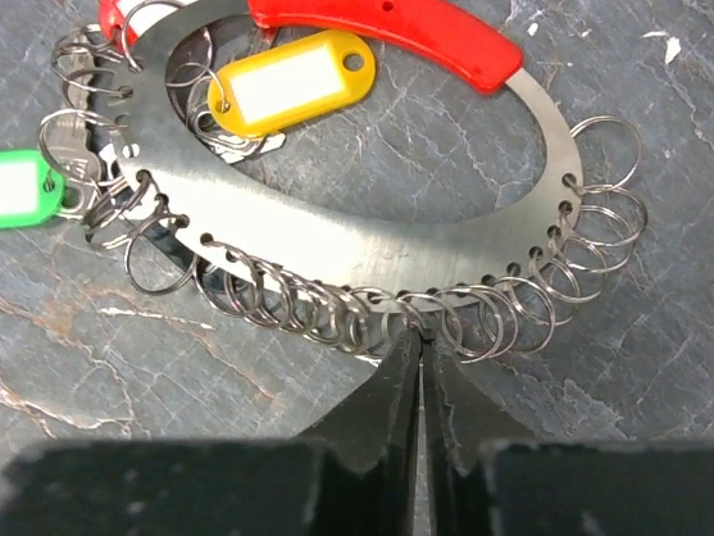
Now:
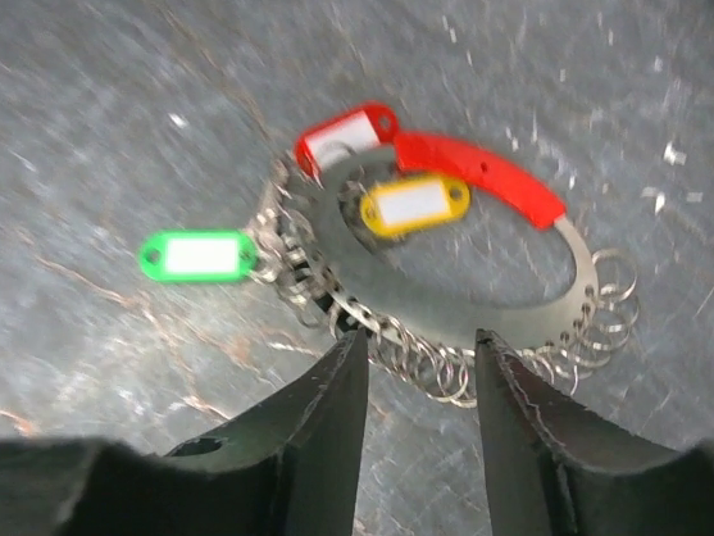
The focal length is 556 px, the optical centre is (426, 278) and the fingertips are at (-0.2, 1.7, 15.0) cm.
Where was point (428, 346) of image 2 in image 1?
[329, 294]
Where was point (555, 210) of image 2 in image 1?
[508, 64]
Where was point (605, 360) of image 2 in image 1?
[592, 295]
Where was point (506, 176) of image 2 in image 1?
[427, 20]
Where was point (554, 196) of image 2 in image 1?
[506, 43]
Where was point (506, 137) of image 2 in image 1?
out of view
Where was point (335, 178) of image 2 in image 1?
[156, 53]
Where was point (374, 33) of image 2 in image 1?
out of view
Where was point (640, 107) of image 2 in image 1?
out of view
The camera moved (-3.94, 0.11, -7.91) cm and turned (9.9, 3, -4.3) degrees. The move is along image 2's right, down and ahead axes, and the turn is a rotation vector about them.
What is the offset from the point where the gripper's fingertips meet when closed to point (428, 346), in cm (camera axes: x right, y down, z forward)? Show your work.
Same point in image 1: (329, 294)
Lens distortion: small
With the camera's turn undone = (329, 294) rotated by (-9.9, -3, 4.3) degrees = (292, 383)
Shift in x = 292 - 428 = -136 px
Pixels from centre = 292 - 426 = -134 px
Depth = (focal length × move right - pixels from centre × move ahead) / shift = (556 × (-3.94) - (-134) × (-7.91)) / (-136) = (-2190.64 - 1059.94) / (-136) = -3250.58 / (-136) = 23.9 cm
Right of the camera = (x - centre x) × depth / focal length = (428 - 426) × 23.9 / 556 = 0.1 cm
Down from the camera = (y - centre y) × depth / focal length = (346 - 278) × 23.9 / 556 = 2.9 cm
Offset = (right, down, depth) - fingertips = (0.1, 2.9, 23.9) - (-0.2, 1.7, 15.0) = (0.3, 1.2, 8.9) cm
Between the fingers? no
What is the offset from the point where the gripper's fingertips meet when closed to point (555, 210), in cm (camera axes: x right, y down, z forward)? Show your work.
Same point in image 1: (508, 64)
Lens distortion: small
With the camera's turn undone = (508, 64) rotated by (-9.9, -3, 4.3) degrees = (487, 175)
Shift in x = 487 - 555 = -68 px
Pixels from centre = 487 - 426 = 61 px
Depth = (focal length × move right - pixels from centre × move ahead) / shift = (556 × (-3.94) - 61 × (-7.91)) / (-68) = (-2190.64 - (-482.51)) / (-68) = -1708.13 / (-68) = 25.1 cm
Right of the camera = (x - centre x) × depth / focal length = (555 - 426) × 25.1 / 556 = 5.8 cm
Down from the camera = (y - centre y) × depth / focal length = (210 - 278) × 25.1 / 556 = -3.1 cm
Offset = (right, down, depth) - fingertips = (5.8, -3.1, 25.1) - (-0.2, 1.7, 15.0) = (6.0, -4.8, 10.1) cm
Between the fingers? no
